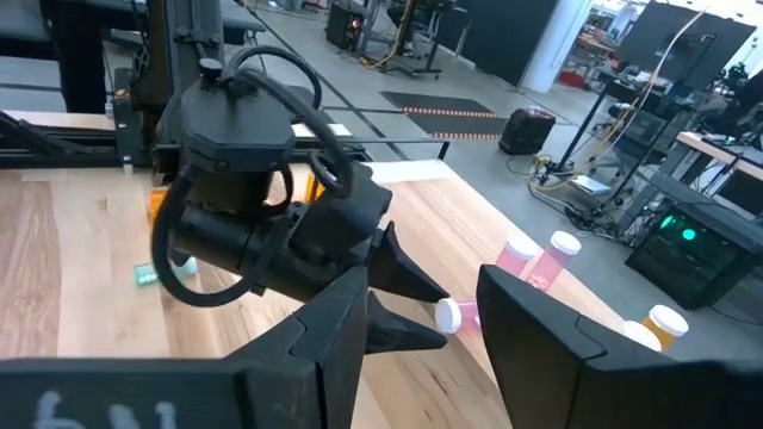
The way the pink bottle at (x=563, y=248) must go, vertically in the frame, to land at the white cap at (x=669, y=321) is down.
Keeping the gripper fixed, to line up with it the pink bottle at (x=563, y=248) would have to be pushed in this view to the left.
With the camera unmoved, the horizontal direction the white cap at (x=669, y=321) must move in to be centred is left.
